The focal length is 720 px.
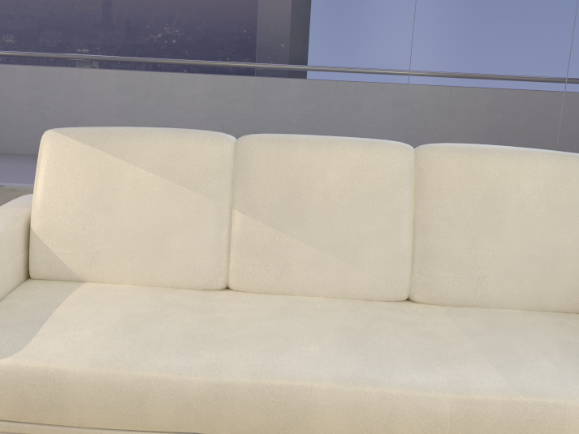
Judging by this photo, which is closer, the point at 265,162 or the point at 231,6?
the point at 265,162

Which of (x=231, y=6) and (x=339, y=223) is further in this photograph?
(x=231, y=6)

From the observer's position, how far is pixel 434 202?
7.44ft

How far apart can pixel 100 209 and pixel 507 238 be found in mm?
1266

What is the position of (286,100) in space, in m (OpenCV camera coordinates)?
(-0.02, -0.77, 4.71)

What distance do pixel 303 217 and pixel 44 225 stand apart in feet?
2.69

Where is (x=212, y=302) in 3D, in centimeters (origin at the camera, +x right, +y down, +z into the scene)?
(-23, 26, 218)

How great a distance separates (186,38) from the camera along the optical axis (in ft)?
33.8

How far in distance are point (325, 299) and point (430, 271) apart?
34 centimetres

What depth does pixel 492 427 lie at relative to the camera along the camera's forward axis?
1.76 metres

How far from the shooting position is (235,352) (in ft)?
6.11

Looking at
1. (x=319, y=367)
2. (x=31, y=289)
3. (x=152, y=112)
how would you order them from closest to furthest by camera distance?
1. (x=319, y=367)
2. (x=31, y=289)
3. (x=152, y=112)

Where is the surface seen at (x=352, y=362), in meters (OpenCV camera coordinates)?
(0.16, 0.37, 1.84)

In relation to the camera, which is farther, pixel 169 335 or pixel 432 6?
pixel 432 6

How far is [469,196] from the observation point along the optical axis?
226 cm

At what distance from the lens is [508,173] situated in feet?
7.45

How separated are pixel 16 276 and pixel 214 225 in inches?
25.2

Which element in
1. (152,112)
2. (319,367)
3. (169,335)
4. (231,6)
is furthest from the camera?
(231,6)

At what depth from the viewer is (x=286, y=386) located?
175 centimetres

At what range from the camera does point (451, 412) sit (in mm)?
1760

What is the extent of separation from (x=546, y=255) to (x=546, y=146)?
2.75m

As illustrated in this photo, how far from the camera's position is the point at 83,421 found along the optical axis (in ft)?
5.82

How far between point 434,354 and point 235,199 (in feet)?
2.54
